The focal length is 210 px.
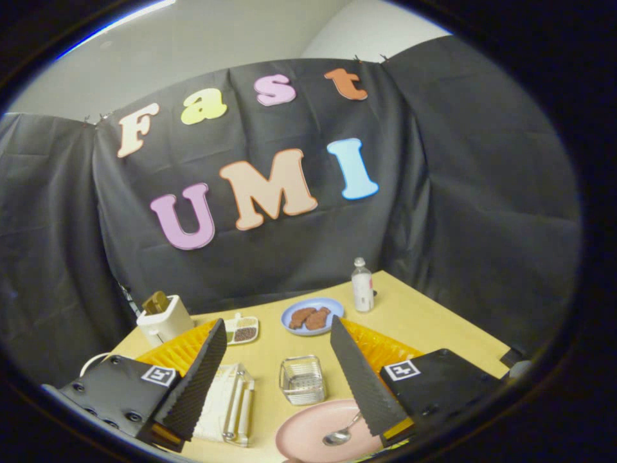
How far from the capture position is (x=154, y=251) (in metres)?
0.788

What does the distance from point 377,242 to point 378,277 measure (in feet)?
0.620

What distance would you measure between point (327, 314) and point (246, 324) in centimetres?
26.9

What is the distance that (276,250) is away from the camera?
0.869m

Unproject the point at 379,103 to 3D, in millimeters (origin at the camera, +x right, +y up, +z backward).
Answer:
(406, 773, -870)

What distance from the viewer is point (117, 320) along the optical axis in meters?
0.655

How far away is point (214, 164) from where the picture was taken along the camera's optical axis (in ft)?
2.636

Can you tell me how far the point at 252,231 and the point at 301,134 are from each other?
53.4 centimetres

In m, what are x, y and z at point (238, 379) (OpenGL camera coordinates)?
(-0.124, -0.331, -0.296)

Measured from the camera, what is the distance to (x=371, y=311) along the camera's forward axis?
1.880 feet

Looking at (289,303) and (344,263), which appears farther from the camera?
(344,263)

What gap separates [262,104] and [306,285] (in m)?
0.985

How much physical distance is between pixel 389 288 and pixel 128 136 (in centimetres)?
148.5

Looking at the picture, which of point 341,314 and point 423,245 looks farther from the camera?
point 423,245

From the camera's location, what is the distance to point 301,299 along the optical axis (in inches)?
29.78

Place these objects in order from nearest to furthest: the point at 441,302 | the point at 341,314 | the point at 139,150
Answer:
1. the point at 341,314
2. the point at 139,150
3. the point at 441,302

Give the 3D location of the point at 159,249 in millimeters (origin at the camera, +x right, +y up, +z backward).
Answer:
(-679, -92, -791)

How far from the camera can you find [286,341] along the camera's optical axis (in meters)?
0.516

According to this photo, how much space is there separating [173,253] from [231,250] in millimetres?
286

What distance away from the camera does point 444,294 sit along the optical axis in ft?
2.905

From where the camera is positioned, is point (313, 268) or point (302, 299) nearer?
point (302, 299)

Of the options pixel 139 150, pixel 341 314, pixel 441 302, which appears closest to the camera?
pixel 341 314

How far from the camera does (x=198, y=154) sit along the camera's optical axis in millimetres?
785
